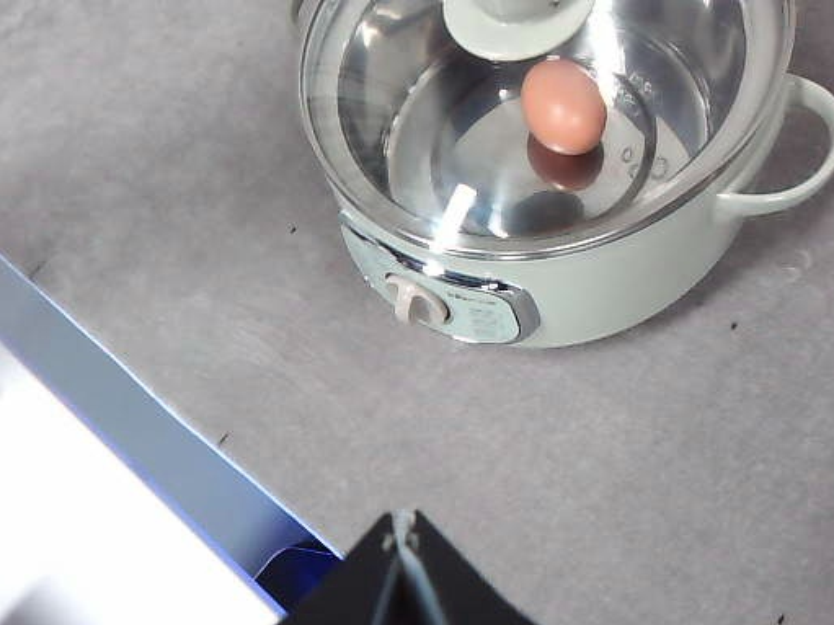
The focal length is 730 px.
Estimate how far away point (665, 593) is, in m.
0.40
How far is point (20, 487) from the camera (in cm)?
53.8
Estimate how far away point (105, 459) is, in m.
0.54
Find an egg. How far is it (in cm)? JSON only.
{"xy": [565, 113], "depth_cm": 41.6}
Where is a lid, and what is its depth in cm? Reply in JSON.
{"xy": [417, 129], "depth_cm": 48.0}
